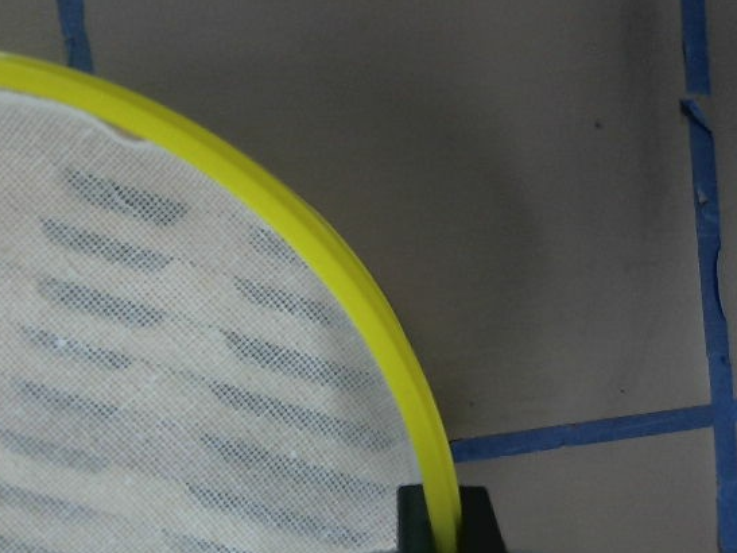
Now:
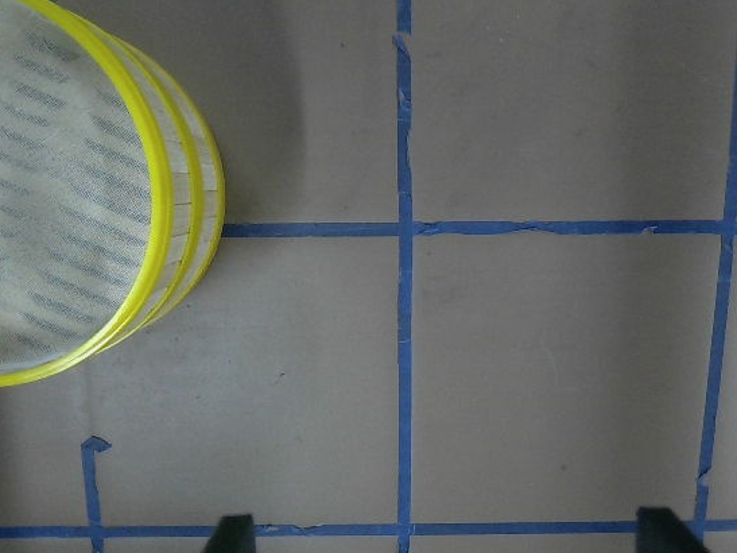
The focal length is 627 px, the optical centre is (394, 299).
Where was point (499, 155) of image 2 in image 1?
out of view
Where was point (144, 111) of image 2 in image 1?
[397, 341]
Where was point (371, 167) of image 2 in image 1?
[660, 321]
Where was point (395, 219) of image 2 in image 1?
[705, 400]
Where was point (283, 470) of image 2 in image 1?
out of view
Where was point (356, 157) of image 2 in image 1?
[634, 306]
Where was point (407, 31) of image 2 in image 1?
[705, 92]
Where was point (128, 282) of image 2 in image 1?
out of view
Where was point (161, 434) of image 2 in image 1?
out of view
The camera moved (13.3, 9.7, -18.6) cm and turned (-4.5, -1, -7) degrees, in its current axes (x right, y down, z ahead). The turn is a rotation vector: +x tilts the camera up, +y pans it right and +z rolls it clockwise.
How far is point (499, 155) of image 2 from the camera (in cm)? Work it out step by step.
Match in image 1: out of view, so can't triangulate
Depth by eye ≈ 44.7 cm
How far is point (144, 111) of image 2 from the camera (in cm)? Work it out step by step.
Match in image 1: (397, 341)
Lens distortion: small
Without the rotation = (397, 341) rotated by (4.5, 1, 7) degrees = (406, 293)
Disparity in x = 406 - 144 = 262 px
Pixels from centre = 406 - 394 = 12 px
Depth = (focal length × move right - pixels from centre × move ahead) / disparity = (627 × 13.3 - 12 × (-18.6)) / 262 = (8339.1 - (-223.2)) / 262 = 8562.3 / 262 = 32.7 cm
